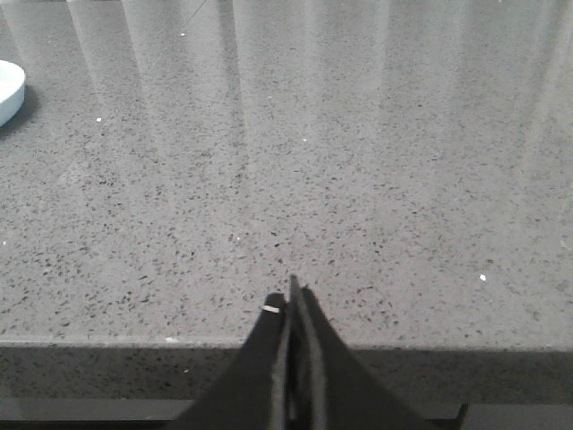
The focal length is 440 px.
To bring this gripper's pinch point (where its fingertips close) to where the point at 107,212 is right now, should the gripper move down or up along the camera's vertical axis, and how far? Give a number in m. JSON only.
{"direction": "up", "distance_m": 0.028}

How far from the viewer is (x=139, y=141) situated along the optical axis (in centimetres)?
30.0

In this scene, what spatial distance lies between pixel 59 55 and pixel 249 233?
372 millimetres

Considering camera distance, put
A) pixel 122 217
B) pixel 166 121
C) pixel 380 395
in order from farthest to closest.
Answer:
1. pixel 166 121
2. pixel 122 217
3. pixel 380 395

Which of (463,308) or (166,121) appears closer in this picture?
(463,308)

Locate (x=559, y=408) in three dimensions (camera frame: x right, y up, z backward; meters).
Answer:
(0.109, -0.081, -0.175)

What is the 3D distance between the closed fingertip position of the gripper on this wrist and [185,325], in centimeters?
7.3

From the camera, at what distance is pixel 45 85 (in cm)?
39.4

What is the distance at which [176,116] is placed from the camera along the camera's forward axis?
1.090 feet

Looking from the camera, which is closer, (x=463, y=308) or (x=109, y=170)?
(x=463, y=308)

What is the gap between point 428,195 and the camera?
0.786ft

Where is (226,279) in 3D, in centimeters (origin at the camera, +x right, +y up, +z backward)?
(-2.5, -3.3, -19.3)

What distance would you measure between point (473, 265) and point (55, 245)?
195mm

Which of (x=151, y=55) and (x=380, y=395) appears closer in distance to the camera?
(x=380, y=395)

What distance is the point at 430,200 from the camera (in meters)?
0.236

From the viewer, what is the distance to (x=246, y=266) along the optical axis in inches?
7.86

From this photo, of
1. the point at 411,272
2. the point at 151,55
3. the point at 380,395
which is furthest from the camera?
the point at 151,55

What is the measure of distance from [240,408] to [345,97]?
0.315 metres

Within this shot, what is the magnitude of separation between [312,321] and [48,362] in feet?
0.424

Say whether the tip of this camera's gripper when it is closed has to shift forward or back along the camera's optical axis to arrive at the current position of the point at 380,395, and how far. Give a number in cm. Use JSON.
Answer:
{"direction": "back", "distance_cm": 4.8}

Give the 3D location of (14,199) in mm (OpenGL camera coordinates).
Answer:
(-150, 3, -249)

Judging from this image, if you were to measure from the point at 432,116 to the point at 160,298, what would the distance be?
233mm

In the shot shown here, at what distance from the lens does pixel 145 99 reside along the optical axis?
1.182 ft

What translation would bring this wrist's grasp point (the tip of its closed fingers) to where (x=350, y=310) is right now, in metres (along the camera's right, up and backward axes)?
(0.024, -0.011, -0.061)

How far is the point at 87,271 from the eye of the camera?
199 mm

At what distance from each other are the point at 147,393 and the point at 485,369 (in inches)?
5.17

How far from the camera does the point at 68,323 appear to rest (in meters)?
0.176
